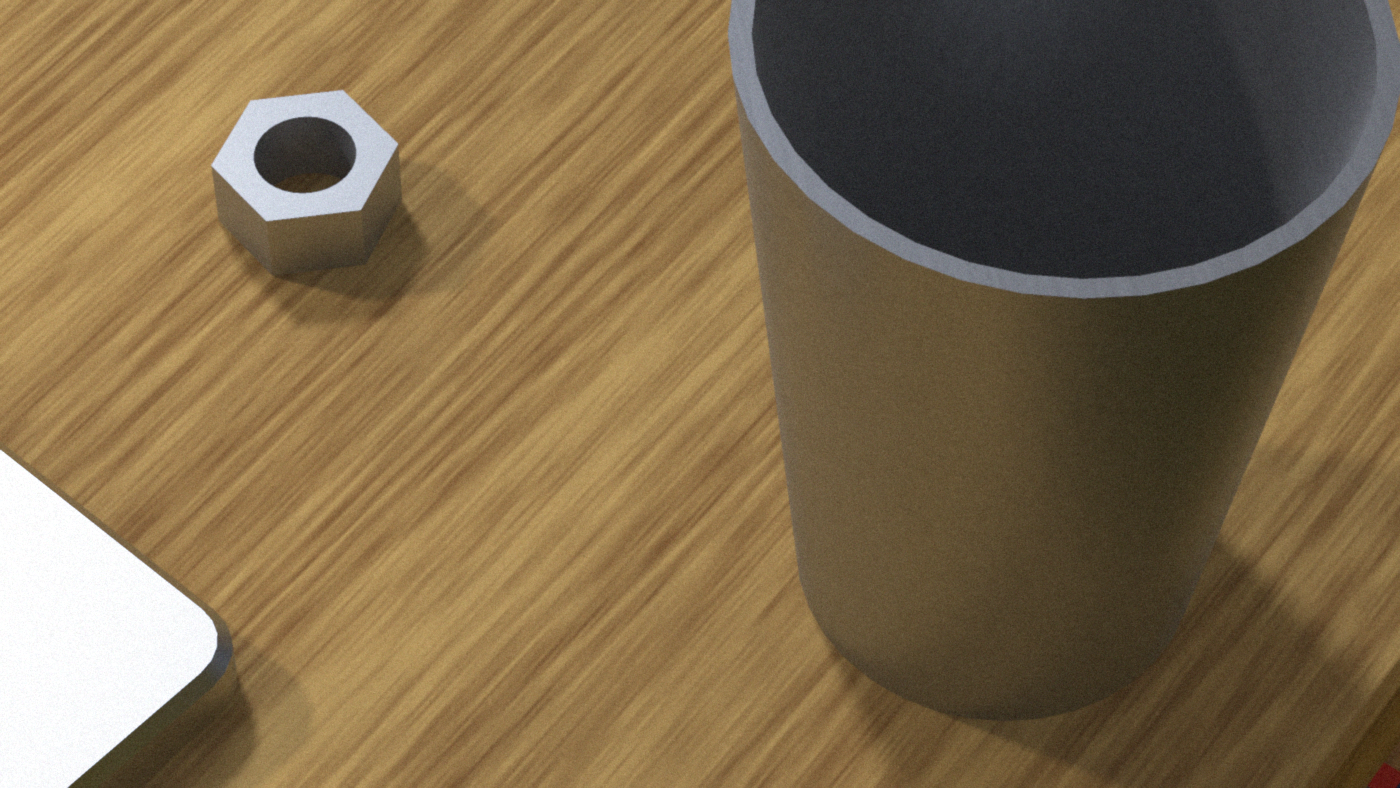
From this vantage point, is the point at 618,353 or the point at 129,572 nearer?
the point at 129,572

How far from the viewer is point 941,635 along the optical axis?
0.518 metres

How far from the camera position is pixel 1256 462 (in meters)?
0.566

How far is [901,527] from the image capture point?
0.497 metres

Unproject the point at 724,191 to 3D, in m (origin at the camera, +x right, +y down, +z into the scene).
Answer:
(0.004, -0.033, 0.598)

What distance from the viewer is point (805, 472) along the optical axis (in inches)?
20.11

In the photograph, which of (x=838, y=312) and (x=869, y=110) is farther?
(x=869, y=110)

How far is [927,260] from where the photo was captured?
0.443m

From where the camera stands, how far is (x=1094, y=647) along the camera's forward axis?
52.1 centimetres

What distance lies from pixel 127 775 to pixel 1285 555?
0.574 ft

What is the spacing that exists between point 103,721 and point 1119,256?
16.1cm

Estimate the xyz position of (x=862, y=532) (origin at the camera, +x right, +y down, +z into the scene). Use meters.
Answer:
(0.022, 0.019, 0.506)

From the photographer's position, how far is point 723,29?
62.0 cm

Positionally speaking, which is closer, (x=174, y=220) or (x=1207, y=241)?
(x=1207, y=241)

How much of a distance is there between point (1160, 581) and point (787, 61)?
0.090 meters

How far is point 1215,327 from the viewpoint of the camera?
0.453m

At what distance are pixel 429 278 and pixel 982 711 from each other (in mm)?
118
